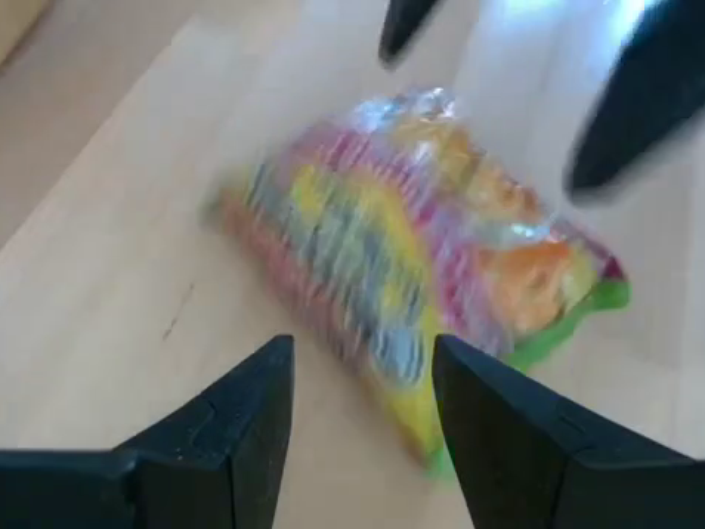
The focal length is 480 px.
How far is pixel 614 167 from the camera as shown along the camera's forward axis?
99 millimetres

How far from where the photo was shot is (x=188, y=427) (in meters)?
0.062

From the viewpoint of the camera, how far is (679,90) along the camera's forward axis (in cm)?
9.9

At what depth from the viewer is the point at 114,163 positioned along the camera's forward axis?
0.653ft

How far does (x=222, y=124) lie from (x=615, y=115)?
16.4 centimetres

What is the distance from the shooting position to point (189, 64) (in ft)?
0.750

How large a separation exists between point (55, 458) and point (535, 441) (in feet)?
0.190

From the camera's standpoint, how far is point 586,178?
0.340ft

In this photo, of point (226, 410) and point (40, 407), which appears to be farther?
point (40, 407)

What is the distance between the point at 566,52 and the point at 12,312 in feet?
1.030

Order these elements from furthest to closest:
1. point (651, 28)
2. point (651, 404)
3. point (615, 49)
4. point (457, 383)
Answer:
point (615, 49)
point (651, 404)
point (651, 28)
point (457, 383)

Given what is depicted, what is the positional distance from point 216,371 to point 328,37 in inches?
7.22

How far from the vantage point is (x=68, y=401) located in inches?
6.28

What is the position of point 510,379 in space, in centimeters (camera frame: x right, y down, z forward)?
(2.7, 2.0, 8.3)

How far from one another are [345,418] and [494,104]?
0.599 feet

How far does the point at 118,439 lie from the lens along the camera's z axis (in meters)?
0.159

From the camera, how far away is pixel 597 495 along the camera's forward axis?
0.179 ft

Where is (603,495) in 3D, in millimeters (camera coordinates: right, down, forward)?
(27, 25, 54)

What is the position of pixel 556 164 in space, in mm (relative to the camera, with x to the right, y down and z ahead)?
(104, -51, 253)

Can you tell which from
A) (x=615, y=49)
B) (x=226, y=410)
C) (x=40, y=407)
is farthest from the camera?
(x=615, y=49)

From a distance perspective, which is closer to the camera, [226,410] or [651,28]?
[226,410]

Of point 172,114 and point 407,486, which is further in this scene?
point 172,114
